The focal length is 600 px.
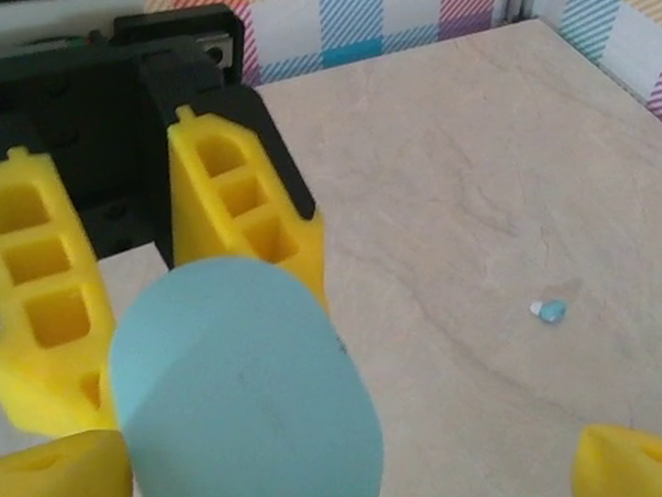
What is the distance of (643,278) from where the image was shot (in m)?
0.510

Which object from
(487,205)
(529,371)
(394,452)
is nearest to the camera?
(394,452)

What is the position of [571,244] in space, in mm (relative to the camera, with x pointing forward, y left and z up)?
(537, -220, 4)

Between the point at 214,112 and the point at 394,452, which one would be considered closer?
the point at 214,112

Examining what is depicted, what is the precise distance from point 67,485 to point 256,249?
69 mm

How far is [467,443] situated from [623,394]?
0.127m

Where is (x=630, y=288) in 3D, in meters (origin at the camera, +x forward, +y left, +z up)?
(0.503, -0.257, -0.034)

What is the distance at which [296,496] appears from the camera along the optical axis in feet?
0.297

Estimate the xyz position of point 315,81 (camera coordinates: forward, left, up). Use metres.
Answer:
(0.720, 0.018, 0.204)

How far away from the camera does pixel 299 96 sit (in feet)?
2.299

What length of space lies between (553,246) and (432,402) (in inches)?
7.65

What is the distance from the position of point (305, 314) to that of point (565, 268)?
464 mm

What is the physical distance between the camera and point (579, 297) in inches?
19.70

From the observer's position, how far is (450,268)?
1.731ft

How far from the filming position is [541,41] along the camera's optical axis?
75.3 centimetres

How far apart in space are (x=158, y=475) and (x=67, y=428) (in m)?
0.030

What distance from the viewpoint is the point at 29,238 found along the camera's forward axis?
0.379 ft

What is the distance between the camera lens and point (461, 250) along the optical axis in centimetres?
54.0

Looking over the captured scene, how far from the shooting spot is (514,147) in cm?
62.6

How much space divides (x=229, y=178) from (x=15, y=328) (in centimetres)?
5.3

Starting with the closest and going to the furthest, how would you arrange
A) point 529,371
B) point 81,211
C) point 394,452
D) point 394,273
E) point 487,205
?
point 81,211, point 394,452, point 529,371, point 394,273, point 487,205

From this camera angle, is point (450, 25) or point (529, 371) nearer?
point (529, 371)

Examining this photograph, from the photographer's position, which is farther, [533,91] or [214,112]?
[533,91]
